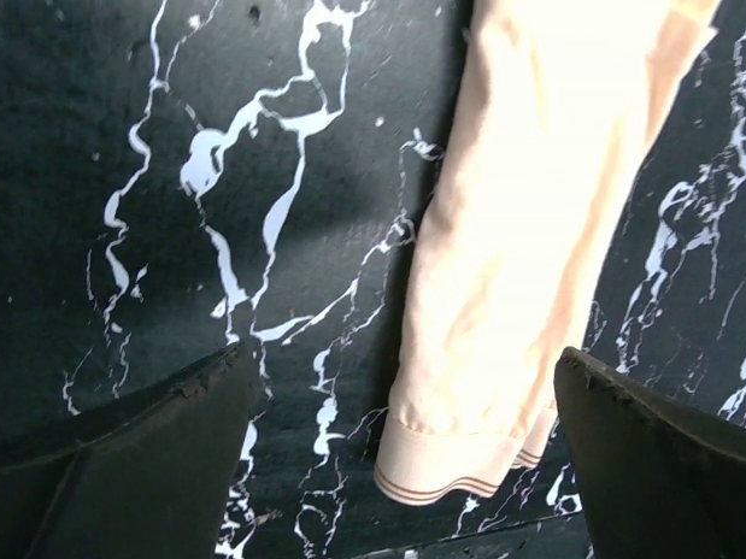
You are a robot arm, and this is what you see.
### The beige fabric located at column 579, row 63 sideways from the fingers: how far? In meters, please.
right: 0.061 meters

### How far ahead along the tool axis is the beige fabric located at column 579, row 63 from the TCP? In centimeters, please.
roughly 9.6 centimeters

